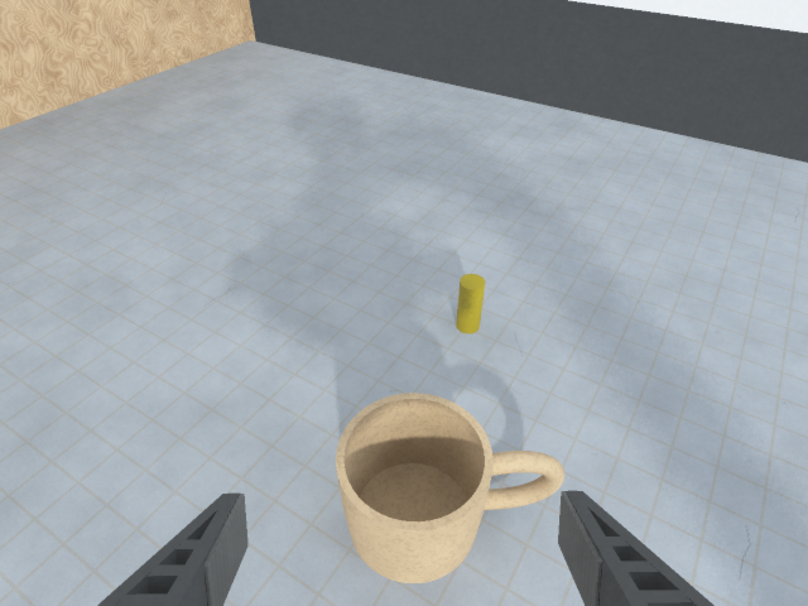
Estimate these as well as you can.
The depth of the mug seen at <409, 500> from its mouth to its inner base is 55 millimeters.
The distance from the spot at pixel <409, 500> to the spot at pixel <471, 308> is 138 millimeters.
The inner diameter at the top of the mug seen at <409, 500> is 64 millimeters.
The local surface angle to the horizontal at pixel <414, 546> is 89 deg.
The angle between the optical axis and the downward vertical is 49 deg.
